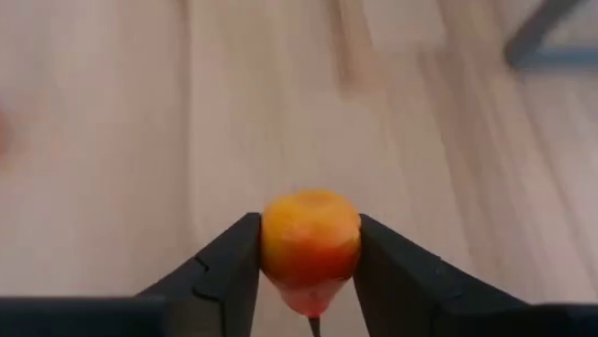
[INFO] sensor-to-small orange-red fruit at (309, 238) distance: 8.6 cm.
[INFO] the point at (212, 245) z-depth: 8.1 cm.
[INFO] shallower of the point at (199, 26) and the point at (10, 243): The point at (10, 243).
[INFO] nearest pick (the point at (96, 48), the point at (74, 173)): The point at (74, 173).
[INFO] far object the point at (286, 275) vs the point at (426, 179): The point at (426, 179).
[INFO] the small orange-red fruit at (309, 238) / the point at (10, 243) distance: 12.1 cm.
